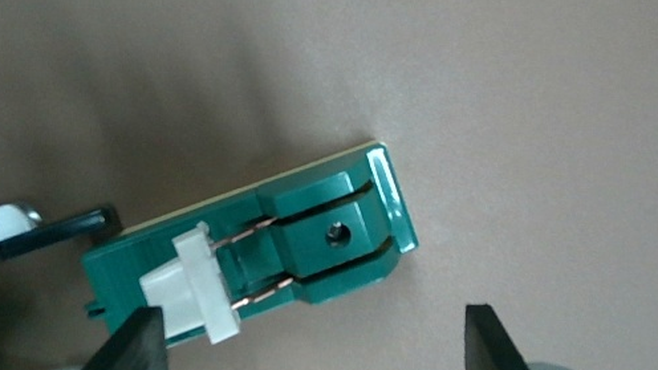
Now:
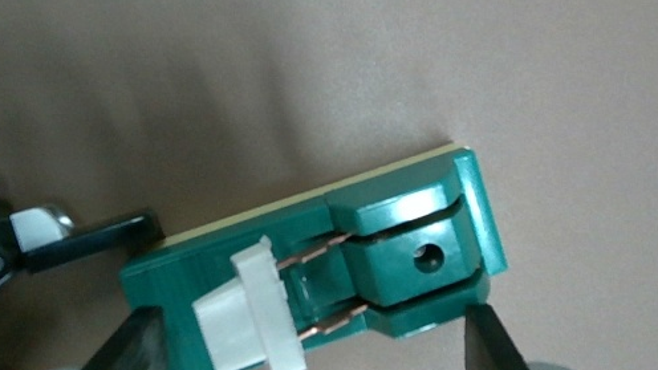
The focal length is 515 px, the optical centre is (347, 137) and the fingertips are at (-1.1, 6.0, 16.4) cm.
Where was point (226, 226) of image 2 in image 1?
[175, 215]
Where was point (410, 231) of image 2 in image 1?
[321, 213]
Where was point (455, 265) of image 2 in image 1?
[361, 242]
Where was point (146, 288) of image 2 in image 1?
[104, 269]
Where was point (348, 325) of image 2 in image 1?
[275, 295]
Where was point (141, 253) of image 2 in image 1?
[102, 241]
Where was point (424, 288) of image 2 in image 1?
[335, 261]
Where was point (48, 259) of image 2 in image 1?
[19, 247]
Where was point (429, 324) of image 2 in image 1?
[340, 292]
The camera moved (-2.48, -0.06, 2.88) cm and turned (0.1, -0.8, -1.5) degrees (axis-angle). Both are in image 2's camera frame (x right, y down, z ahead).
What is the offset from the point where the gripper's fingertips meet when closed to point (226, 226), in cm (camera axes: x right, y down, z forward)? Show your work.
Match in image 1: (175, 215)
Lens distortion: small
Without the rotation = (175, 215) rotated by (-0.1, 0.8, 1.5) degrees = (181, 211)
Disparity in x = 181 − 226 = -45 px
Pixels from centre = 181 − 347 = -166 px
Depth = (focal length × move right − pixels from centre × move ahead) / disparity = (515 × (-2.48) − (-166) × 2.88) / (-45) = (-1277.2 − (-478.08)) / (-45) = -799.12 / (-45) = 17.8 cm
Right of the camera = (x − centre x) × depth / focal length = (226 − 347) × 17.8 / 515 = -4.2 cm
Down from the camera = (y − centre y) × depth / focal length = (226 − 137) × 17.8 / 515 = 3.1 cm
From the fingertips = (right, down, depth) − fingertips = (-4.2, 3.1, 17.8) − (-1.1, 6.0, 16.4) = (-3.1, -2.9, 1.4) cm
Would the fingertips close on that exact spot? no
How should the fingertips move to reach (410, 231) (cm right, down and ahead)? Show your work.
Match in image 1: (321, 213)
Lens distortion: small
Without the rotation = (321, 213) rotated by (-0.1, 0.8, 1.5) degrees = (326, 213)
Disparity in x = 326 − 410 = -84 px
Pixels from centre = 326 − 347 = -21 px
Depth = (focal length × move right − pixels from centre × move ahead) / disparity = (515 × (-2.48) − (-21) × 2.88) / (-84) = (-1277.2 − (-60.48)) / (-84) = -1216.72 / (-84) = 14.5 cm
Right of the camera = (x − centre x) × depth / focal length = (410 − 347) × 14.5 / 515 = 1.8 cm
Down from the camera = (y − centre y) × depth / focal length = (231 − 137) × 14.5 / 515 = 2.6 cm
From the fingertips = (right, down, depth) − fingertips = (1.8, 2.6, 14.5) − (-1.1, 6.0, 16.4) = (2.9, -3.4, -1.9) cm
Would the fingertips close on that exact spot? no
